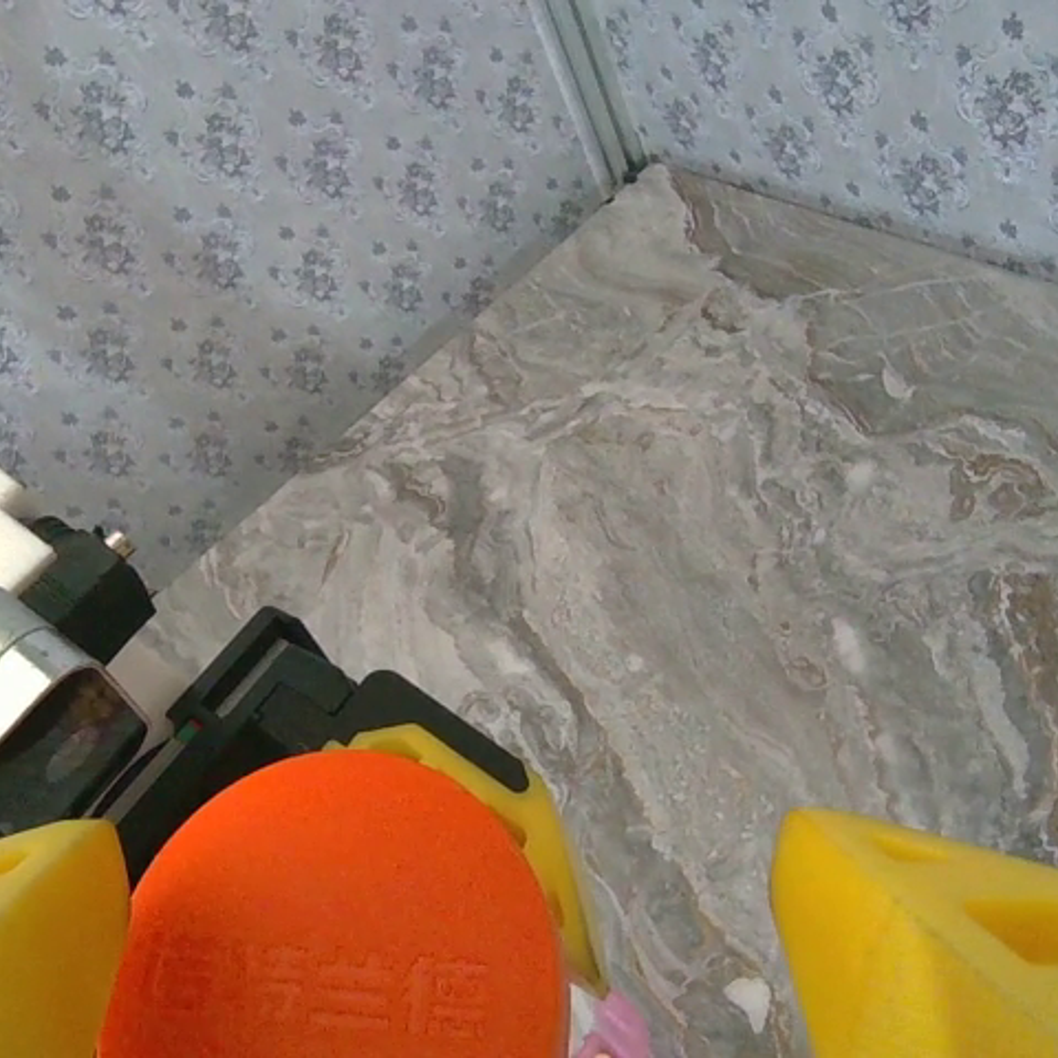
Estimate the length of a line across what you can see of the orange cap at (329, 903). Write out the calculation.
Actual size ≈ 4.5 cm
Endpoints: (133, 903), (545, 903)
Size in the image = 545 - 133 = 412 px
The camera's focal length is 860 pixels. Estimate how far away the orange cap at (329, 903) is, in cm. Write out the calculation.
Depth = focal length × actual size / size in the image = 860 × 4.5 / 412 = 9.4 cm
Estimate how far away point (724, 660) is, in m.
0.475
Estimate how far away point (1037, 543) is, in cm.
43.3
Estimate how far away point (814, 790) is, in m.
0.416
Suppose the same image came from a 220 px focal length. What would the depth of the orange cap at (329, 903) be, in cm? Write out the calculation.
Depth = focal length × actual size / size in the image = 220 × 4.5 / 412 = 2.4 cm
